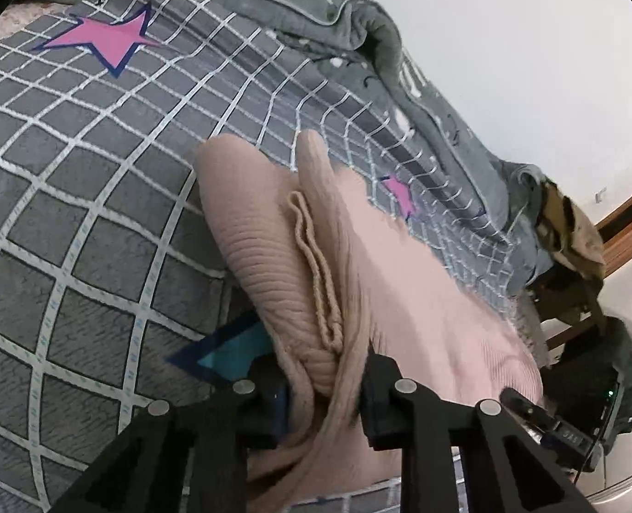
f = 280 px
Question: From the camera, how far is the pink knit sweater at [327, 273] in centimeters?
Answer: 10.5

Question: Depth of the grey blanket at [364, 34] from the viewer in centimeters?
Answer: 35.2

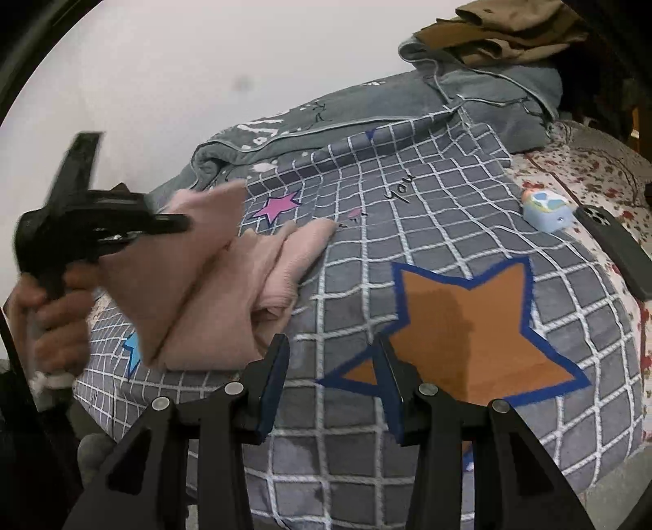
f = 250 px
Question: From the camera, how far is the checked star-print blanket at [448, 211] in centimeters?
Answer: 27.6

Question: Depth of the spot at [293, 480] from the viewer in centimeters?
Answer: 13.8

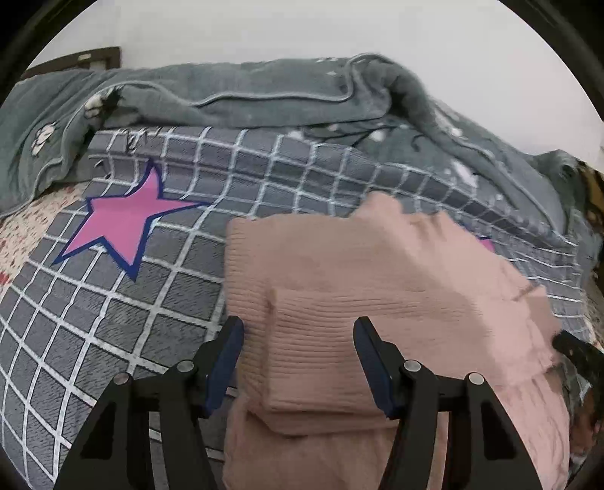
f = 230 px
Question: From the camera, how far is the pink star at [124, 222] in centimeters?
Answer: 17.9

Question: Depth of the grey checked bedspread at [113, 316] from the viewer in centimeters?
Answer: 11.9

